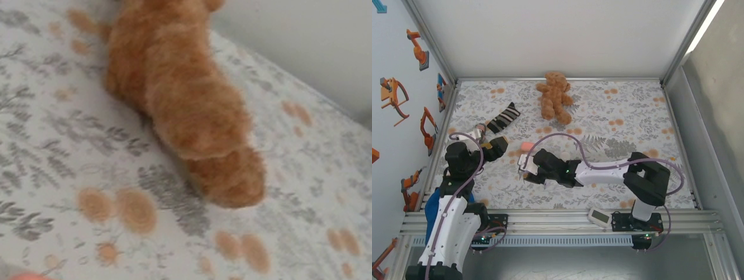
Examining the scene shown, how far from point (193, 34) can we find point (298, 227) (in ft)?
0.878

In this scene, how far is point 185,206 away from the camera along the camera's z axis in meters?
0.443

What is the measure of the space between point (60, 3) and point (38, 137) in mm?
168

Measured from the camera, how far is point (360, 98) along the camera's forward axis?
977 mm

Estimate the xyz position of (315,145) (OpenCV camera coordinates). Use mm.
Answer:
(183, 8, 739)

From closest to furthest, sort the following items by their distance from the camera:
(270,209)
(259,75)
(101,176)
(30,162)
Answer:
1. (30,162)
2. (101,176)
3. (270,209)
4. (259,75)

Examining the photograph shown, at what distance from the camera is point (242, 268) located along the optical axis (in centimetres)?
45.6

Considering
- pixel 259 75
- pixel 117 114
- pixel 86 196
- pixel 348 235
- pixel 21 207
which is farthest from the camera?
pixel 259 75

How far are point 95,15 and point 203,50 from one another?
0.151 metres

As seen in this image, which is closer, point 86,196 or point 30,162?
point 30,162

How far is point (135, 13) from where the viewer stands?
432mm

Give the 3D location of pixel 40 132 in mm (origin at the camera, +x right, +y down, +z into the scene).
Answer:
(-108, -6, 364)

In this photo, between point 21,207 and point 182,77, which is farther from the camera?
point 182,77

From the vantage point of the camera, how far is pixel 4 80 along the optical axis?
1.196 ft

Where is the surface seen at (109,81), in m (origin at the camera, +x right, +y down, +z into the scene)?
(-0.068, -0.051, 0.438)

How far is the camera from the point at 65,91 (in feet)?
1.337

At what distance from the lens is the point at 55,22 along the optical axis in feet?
1.467

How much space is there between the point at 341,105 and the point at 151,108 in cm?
67.5

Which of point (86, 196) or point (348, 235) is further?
point (348, 235)

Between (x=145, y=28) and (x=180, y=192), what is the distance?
14.6 cm

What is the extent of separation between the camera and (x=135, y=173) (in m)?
0.418

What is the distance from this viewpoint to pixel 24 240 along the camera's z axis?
30.4 centimetres

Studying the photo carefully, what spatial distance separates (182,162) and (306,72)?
0.484 meters
